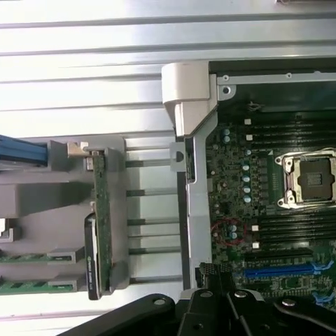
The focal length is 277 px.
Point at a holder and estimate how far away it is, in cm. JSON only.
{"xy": [29, 203], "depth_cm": 24.9}
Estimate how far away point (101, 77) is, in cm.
38.2
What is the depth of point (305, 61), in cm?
21.8
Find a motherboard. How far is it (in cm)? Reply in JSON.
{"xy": [260, 210], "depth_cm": 36.3}
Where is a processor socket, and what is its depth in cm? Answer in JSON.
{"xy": [314, 179], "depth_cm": 36.4}
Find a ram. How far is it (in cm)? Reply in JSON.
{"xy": [31, 259], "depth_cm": 34.7}
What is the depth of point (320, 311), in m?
0.094
